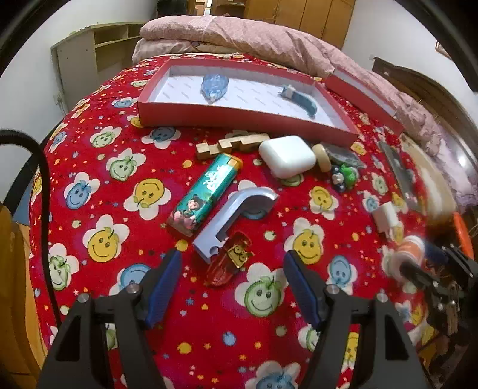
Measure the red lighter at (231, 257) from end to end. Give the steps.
Actual size ≈ 4.3 cm
Endpoints: (206, 286), (248, 238)
Apparent size = √((248 - 206)² + (286 - 238)²) = 64 px
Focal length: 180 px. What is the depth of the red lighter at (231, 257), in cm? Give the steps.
Depth = focal length × actual size / apparent size = 180 × 4.3 / 64 = 12.1 cm
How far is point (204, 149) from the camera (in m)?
0.16
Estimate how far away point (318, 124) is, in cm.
17.8
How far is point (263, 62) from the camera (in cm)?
45.7
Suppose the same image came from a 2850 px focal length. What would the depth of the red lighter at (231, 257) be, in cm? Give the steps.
Depth = focal length × actual size / apparent size = 2850 × 4.3 / 64 = 191.5 cm
